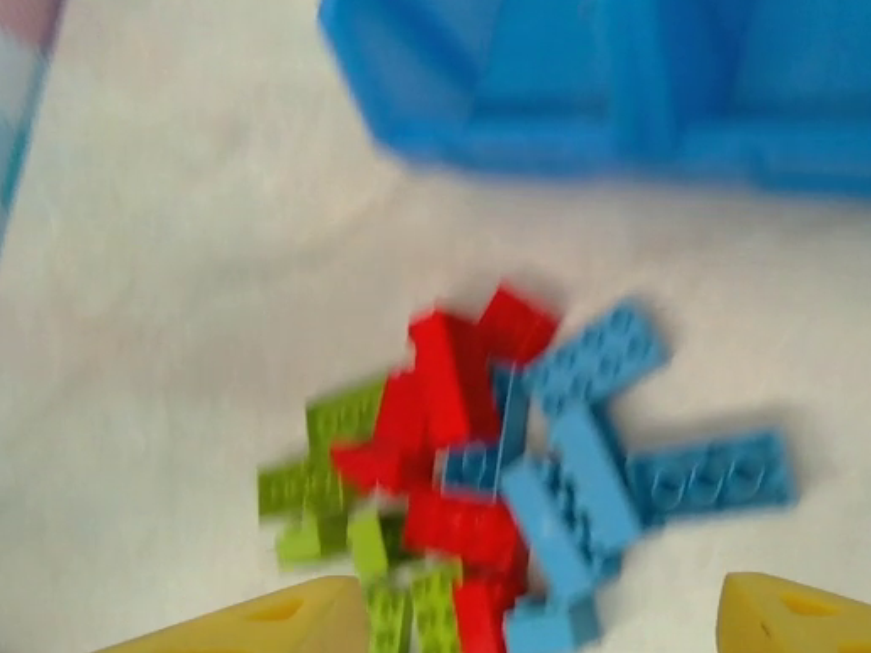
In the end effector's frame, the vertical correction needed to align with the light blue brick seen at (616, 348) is 5.8 cm down.
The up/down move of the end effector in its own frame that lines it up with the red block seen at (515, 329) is 6.0 cm down.
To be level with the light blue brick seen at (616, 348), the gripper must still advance 20.7 cm.
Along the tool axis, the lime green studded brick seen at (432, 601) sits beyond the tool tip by 16.9 cm.
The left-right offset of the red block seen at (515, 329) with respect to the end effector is 0.9 cm left.
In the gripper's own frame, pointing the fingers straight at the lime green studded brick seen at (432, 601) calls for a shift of 4.9 cm left and 17.6 cm down.
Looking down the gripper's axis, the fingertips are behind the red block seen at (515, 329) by 23.3 cm.
